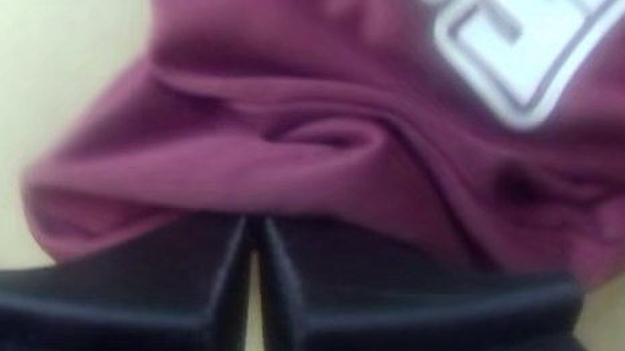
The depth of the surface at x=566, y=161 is 9.7 cm.
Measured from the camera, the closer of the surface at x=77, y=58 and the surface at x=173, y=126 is the surface at x=173, y=126.
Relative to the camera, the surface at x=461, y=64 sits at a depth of 9.6 cm.
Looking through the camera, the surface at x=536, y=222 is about 10.4 cm away.
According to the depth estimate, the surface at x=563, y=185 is 9.9 cm from the camera.
